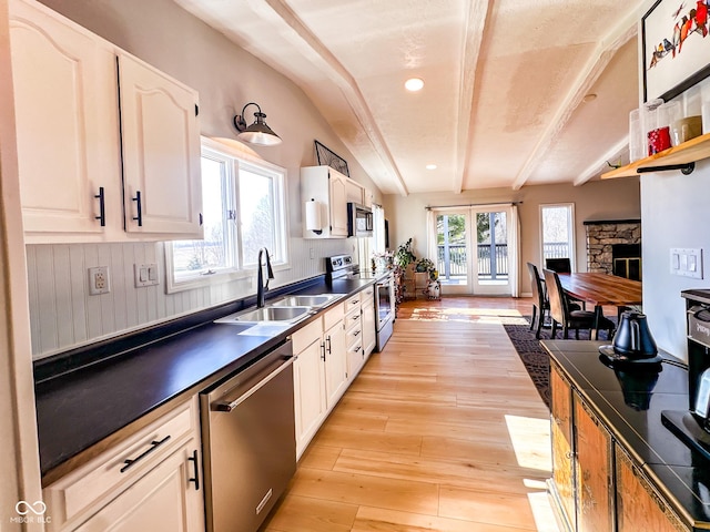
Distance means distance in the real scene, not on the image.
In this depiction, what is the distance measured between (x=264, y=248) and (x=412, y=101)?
218 cm

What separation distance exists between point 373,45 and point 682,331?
250 centimetres

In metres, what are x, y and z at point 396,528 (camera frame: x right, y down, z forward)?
(0.19, 1.17, 1.61)

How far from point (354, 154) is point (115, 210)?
14.5 ft

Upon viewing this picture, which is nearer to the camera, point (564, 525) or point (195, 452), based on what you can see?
point (195, 452)

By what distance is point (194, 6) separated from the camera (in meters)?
2.04

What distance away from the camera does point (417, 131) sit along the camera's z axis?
174 inches

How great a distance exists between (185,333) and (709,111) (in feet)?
7.73

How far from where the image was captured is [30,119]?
3.22 ft

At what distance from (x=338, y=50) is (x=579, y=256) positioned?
681 cm

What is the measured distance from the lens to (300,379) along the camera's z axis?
2.04m

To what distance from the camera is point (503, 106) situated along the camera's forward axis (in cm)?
377

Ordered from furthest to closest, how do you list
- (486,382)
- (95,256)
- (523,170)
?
1. (523,170)
2. (486,382)
3. (95,256)

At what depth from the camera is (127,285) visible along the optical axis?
5.30 ft

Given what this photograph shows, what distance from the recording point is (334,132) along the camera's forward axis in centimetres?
450

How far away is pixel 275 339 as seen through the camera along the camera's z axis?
5.59 feet

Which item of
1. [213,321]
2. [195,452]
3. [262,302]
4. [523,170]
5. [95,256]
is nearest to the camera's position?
[195,452]

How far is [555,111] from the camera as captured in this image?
390 centimetres

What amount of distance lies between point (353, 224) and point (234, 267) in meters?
1.94

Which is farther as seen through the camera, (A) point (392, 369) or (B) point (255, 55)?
(A) point (392, 369)

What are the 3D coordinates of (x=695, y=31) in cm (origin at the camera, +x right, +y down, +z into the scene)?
(128, -88, 135)

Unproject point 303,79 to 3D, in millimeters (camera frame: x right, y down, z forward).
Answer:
(-469, -1699, 3273)

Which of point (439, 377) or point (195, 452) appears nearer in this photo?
point (195, 452)
